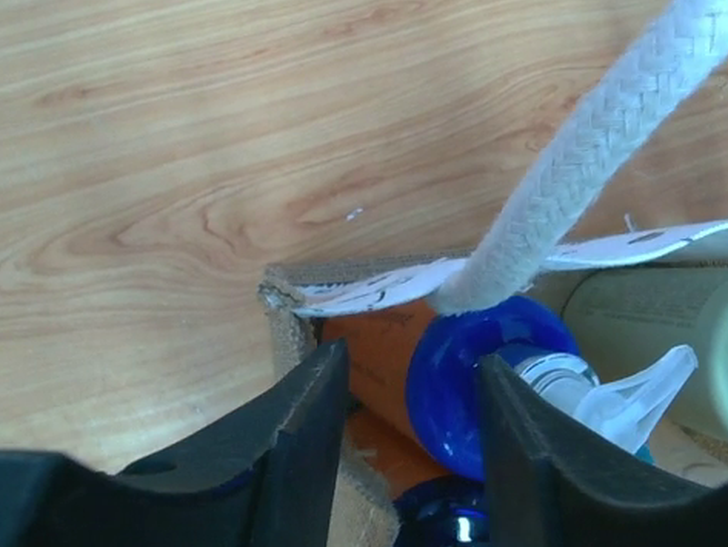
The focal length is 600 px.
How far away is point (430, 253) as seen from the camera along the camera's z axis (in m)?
0.307

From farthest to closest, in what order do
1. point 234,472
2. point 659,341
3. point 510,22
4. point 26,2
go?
point 510,22 > point 26,2 > point 659,341 > point 234,472

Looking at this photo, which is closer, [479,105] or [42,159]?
[42,159]

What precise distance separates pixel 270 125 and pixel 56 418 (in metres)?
0.169

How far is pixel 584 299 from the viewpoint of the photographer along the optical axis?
0.983 ft

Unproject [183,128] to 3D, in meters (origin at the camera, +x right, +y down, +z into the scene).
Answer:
(-0.084, -0.068, 0.291)

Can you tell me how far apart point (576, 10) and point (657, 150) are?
8.8cm

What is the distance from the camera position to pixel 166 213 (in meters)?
0.291

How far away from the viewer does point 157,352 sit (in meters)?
0.291

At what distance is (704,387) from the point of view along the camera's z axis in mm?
202

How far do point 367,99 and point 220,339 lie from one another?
0.452 ft

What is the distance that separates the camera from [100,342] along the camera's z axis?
287mm

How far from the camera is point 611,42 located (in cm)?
31.9

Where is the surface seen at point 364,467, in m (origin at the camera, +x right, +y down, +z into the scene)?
(0.000, 0.050, 0.153)

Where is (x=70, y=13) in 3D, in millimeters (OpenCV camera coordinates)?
(-133, -118, 284)

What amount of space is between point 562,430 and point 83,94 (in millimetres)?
272

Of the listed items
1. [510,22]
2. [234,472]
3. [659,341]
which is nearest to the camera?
[234,472]

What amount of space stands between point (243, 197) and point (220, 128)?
0.034 metres

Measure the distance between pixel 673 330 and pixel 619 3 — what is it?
0.646ft

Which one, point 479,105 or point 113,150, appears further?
point 479,105

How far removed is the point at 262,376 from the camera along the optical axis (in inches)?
11.69

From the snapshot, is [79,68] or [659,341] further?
[79,68]

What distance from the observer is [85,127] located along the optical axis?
0.937 ft
